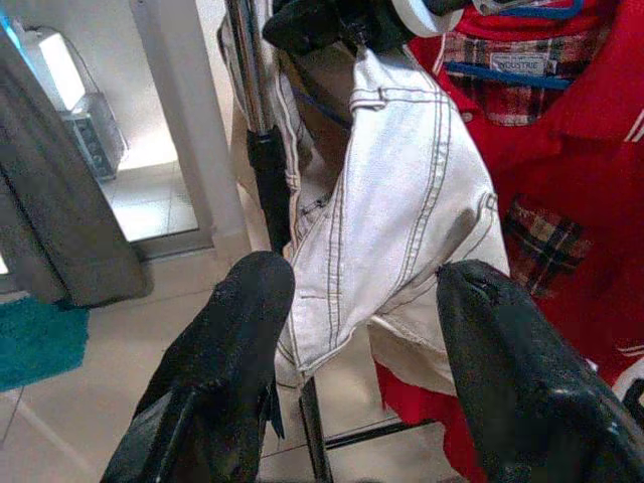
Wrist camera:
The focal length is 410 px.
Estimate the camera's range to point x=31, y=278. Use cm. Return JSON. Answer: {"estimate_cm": 98.5}
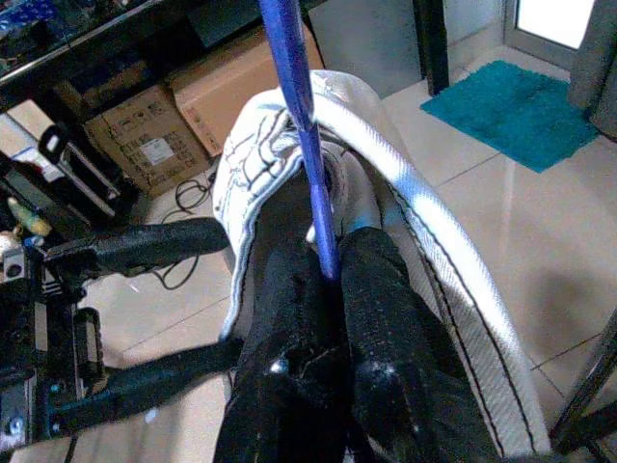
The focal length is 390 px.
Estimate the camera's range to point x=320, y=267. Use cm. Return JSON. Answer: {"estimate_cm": 8.0}
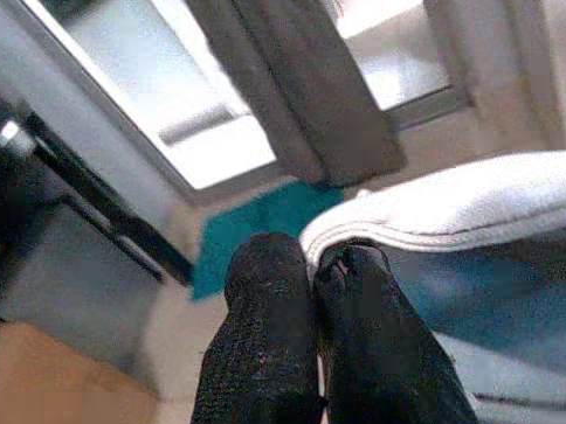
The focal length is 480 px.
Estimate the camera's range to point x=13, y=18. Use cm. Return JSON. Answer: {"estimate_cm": 119.4}
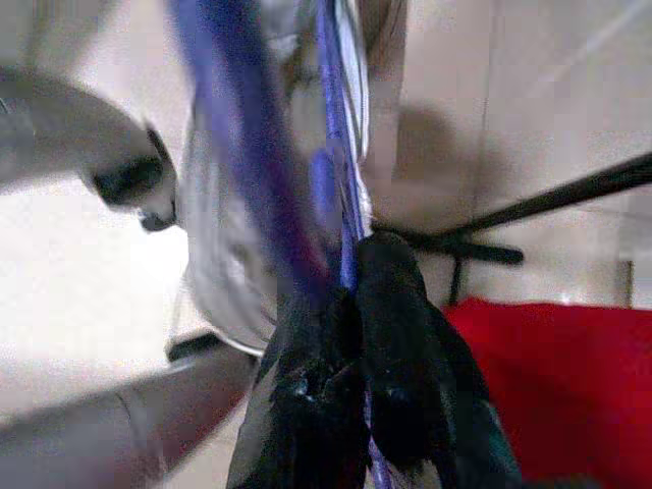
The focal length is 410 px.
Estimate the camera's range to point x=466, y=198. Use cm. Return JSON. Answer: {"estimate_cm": 84.2}
